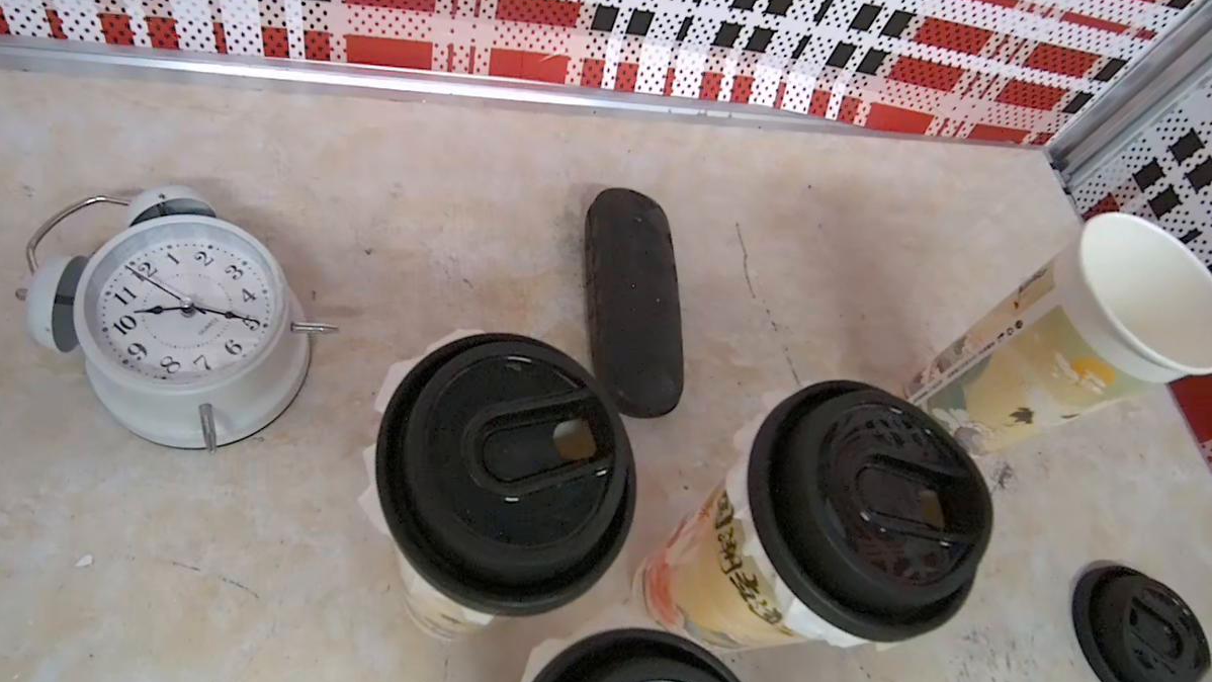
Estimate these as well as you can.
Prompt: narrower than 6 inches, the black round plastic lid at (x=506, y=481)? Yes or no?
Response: yes

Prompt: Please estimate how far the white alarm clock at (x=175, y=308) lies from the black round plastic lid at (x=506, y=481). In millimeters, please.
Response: I get 245 millimeters.

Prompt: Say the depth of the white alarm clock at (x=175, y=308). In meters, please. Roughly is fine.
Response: 0.36 meters or so.

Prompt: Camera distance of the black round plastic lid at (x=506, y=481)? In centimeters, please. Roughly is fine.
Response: It's 21 centimeters away.

